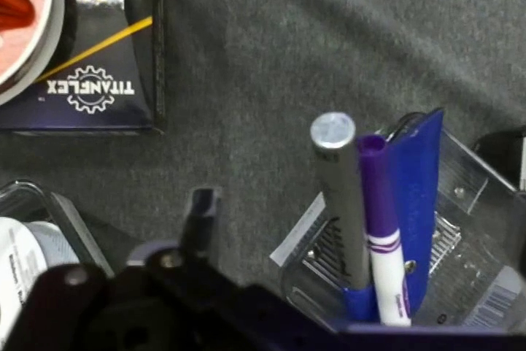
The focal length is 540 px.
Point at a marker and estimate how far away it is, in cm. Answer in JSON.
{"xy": [331, 127], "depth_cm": 16.5}
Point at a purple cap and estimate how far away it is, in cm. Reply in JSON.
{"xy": [370, 144], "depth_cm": 20.7}
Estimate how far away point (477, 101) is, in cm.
31.8
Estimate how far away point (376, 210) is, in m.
0.215
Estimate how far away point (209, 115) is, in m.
0.296
